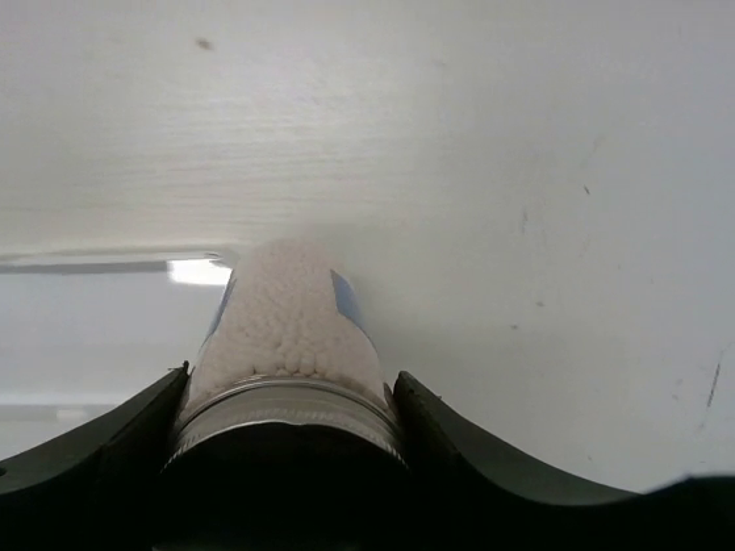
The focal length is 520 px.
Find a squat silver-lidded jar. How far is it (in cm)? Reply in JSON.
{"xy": [285, 535], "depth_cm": 9.3}
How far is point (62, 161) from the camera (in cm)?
32.8
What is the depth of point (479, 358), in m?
0.345
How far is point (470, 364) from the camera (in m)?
0.347
